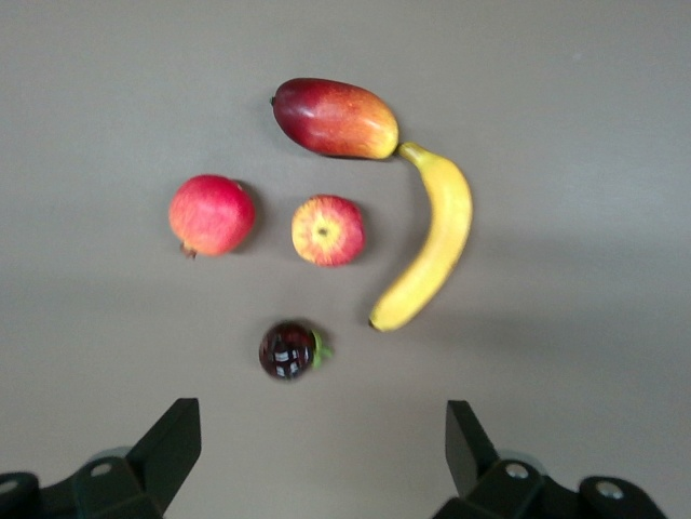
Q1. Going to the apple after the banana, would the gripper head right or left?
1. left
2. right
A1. 1. left

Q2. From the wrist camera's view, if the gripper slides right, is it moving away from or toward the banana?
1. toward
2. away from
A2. 1. toward

